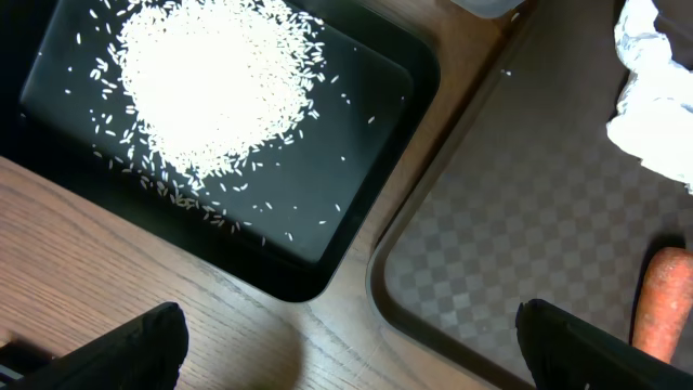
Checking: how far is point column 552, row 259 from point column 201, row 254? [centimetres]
25.8 cm

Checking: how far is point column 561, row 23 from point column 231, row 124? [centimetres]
24.3 cm

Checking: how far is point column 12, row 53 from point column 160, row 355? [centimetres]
27.3 cm

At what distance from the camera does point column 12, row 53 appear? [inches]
9.3 in

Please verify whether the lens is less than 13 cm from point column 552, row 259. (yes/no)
No

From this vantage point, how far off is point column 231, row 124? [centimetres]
25.4 cm

